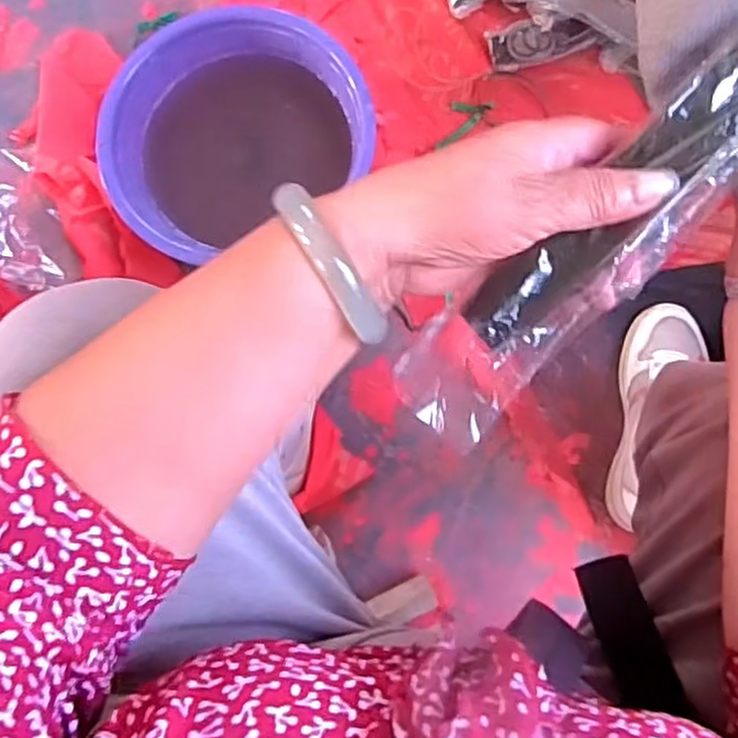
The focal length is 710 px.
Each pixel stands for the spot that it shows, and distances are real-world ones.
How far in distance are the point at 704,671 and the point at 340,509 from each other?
1.597 feet

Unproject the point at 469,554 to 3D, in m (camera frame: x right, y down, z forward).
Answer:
(0.114, 0.195, 0.817)

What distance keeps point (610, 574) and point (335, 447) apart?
1.380 feet

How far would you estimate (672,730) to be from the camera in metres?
0.278

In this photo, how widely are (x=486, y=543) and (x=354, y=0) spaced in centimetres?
68.0

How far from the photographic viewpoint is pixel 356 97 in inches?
28.87

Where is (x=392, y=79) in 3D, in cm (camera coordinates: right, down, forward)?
(3.1, -36.6, 84.4)

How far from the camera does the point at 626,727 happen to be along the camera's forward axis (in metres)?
0.278

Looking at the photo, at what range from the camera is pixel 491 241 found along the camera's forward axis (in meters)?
0.268

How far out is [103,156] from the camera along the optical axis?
0.750 metres

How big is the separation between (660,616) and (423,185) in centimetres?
27.3

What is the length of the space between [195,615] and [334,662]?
4.59 inches

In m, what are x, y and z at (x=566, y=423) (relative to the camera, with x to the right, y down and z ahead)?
(0.222, 0.053, 0.795)

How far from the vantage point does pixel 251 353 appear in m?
0.271

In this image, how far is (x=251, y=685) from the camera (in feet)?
0.970

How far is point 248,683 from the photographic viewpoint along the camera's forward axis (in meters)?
0.297

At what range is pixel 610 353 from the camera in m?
0.799

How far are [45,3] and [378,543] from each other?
2.595ft
